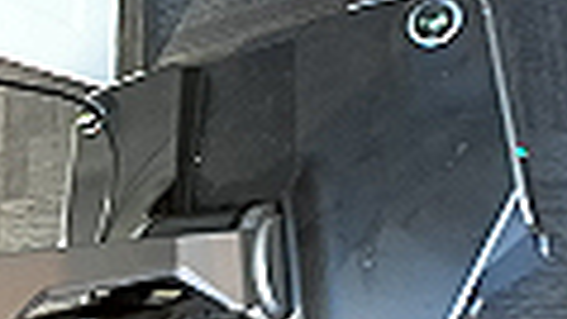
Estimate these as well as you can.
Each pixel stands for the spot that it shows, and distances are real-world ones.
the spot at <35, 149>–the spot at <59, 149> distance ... 11 centimeters
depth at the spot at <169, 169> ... 61 centimeters
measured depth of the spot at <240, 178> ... 59 centimeters
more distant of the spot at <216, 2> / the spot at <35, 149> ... the spot at <35, 149>
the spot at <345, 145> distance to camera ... 50 centimeters
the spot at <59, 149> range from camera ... 114 centimeters
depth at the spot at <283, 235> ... 47 centimeters
